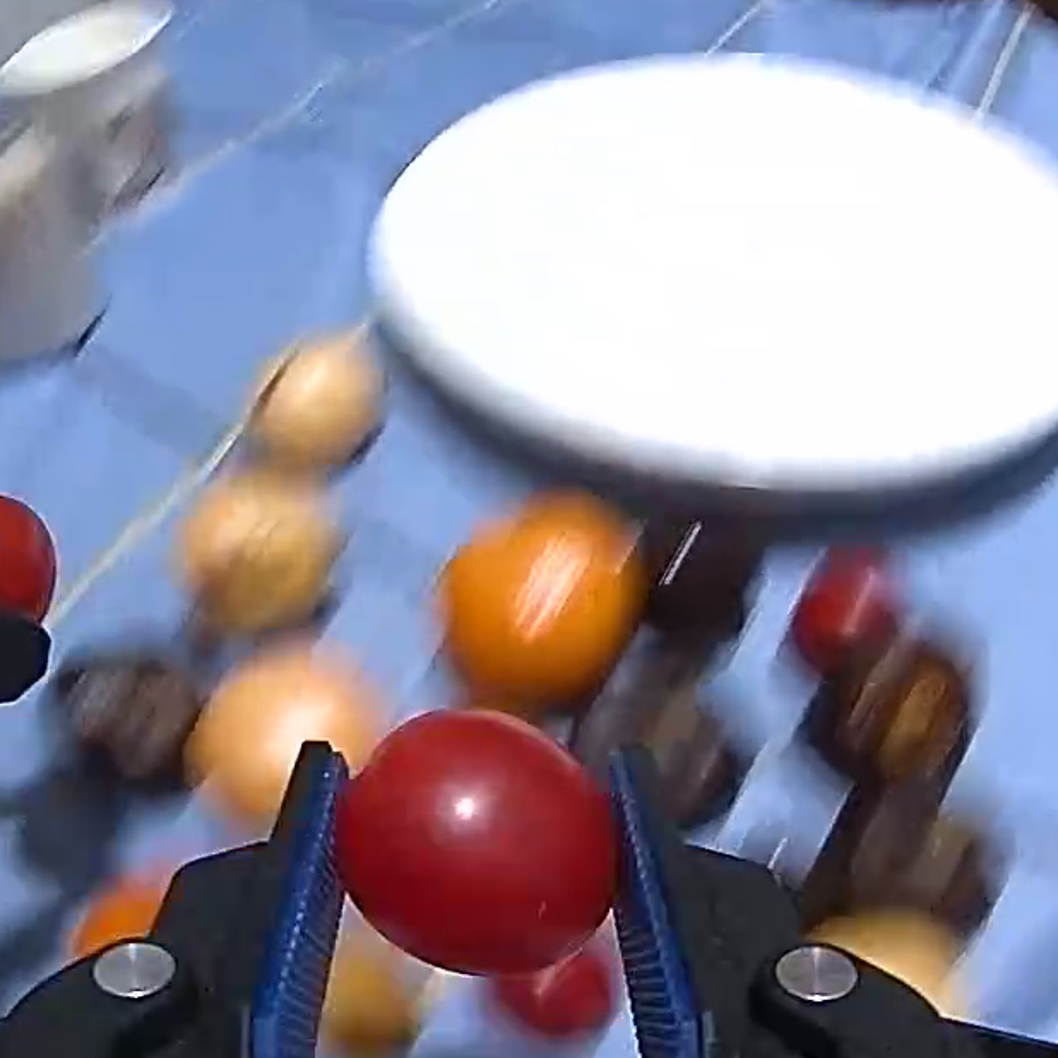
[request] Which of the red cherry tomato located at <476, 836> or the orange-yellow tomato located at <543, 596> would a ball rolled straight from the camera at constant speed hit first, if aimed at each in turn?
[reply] the red cherry tomato
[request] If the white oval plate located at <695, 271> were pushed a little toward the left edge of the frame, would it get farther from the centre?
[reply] no
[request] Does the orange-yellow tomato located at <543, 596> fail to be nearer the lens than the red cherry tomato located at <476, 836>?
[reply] yes
